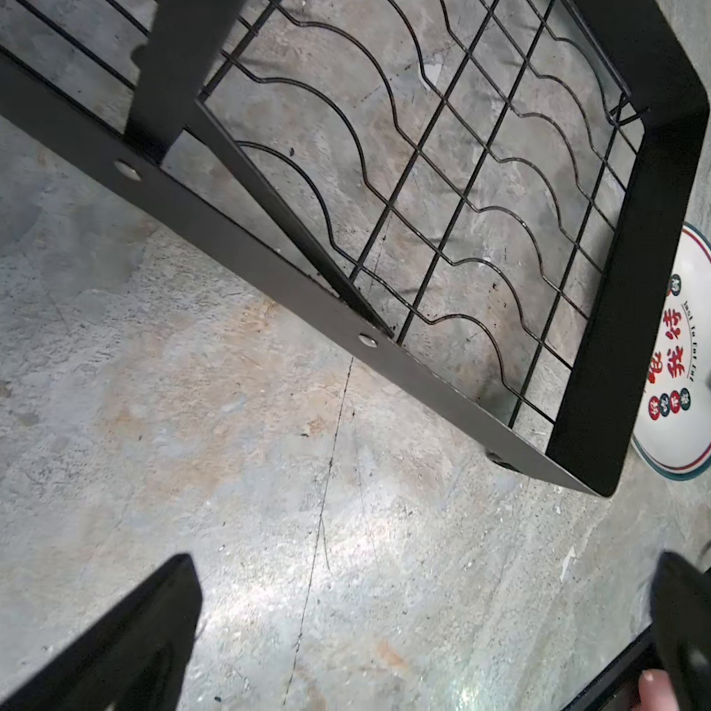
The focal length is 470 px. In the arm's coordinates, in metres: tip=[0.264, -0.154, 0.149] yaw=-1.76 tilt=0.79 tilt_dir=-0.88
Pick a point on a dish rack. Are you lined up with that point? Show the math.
Dish rack: pixel (645, 251)
Going straight down, the gripper lands at: (248, 457)
Offset right in the image ≈ 0.235 m
Offset up in the image ≈ 0.106 m
Image right, in the arm's axes = (cos(yaw), sin(yaw)) = (cos(-1.76), sin(-1.76)) = (-0.188, -0.982)
Image up, in the arm's axes = (-sin(yaw), cos(yaw)) = (0.982, -0.188)
Move = offset right × image right + offset up × image up = 0.235 × (-0.188, -0.982) + 0.106 × (0.982, -0.188) = (0.060, -0.251) m
Target = tip + move = (0.264, -0.154) + (0.060, -0.251) = (0.324, -0.405) m
Length of the move = √(0.060² + (-0.251)²) = 0.258 m
Lined up (within 0.02 m)? 0.258 ≥ 0.02, so no
